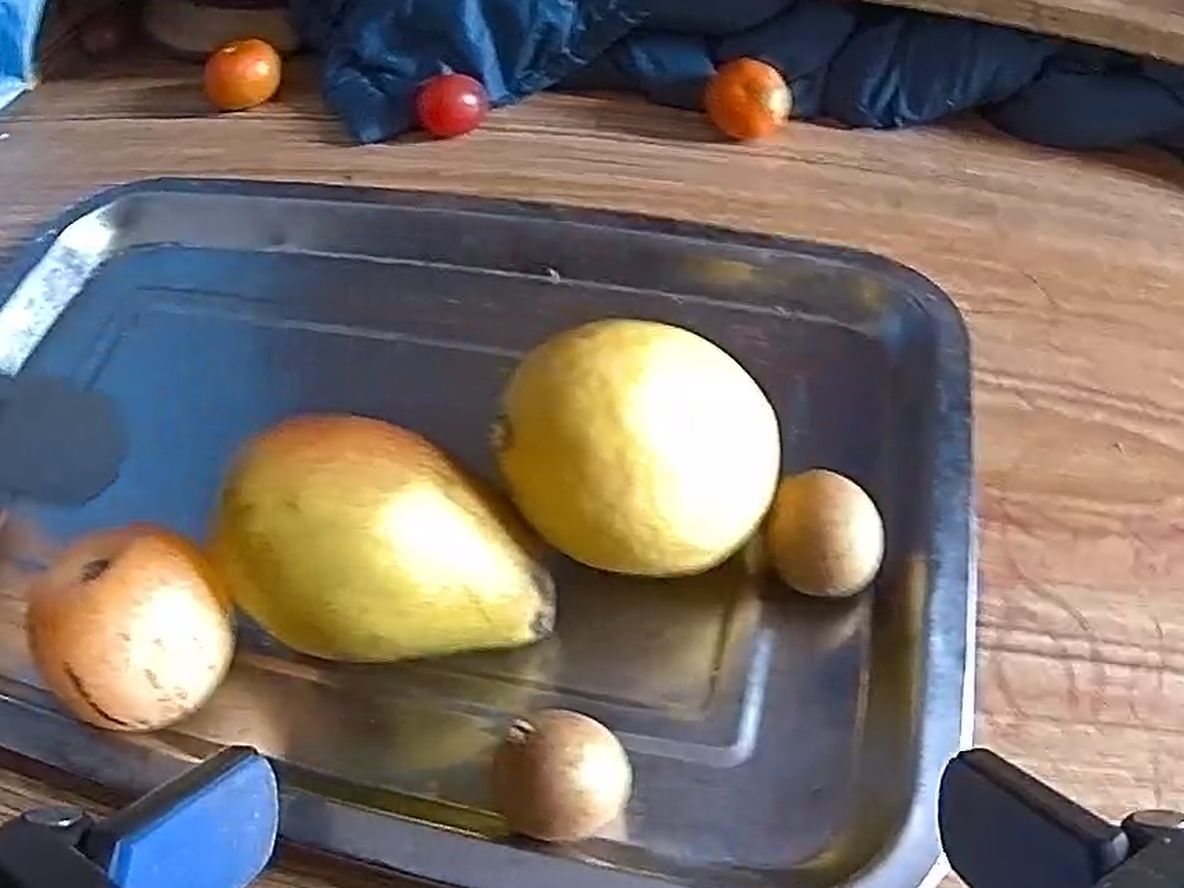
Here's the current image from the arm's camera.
Looking from the camera, where would a wedge on the yellow pear stop it from drifting sideways into the yellow lemon, left or right?
right

Tracing a straight line with your finger from the orange fruit at 129,627 toward the yellow lemon, do you move left or right?
right

If a crop box centered on the yellow pear were slid until it was centered on the orange fruit at 129,627, would it slide right or left?
left

In OpenGL-style texture coordinates with v = 0 at the bottom of the image, which has the smaller v, the yellow lemon or the orange fruit at 129,627?
the orange fruit

